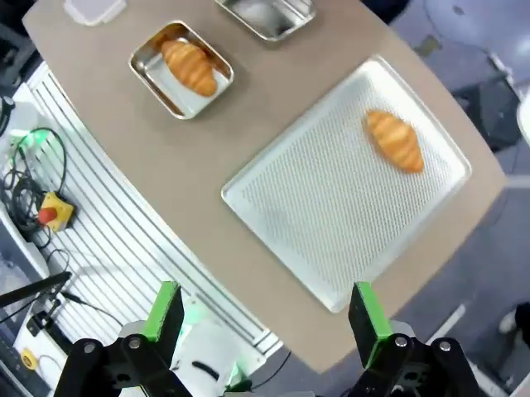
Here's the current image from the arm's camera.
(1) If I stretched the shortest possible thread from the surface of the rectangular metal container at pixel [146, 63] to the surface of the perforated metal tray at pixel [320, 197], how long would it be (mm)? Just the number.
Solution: 129
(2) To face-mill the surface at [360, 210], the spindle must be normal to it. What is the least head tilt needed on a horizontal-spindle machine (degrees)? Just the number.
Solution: 90
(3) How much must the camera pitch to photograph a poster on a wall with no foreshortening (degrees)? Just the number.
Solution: 89
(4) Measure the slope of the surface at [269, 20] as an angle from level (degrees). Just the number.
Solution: 3
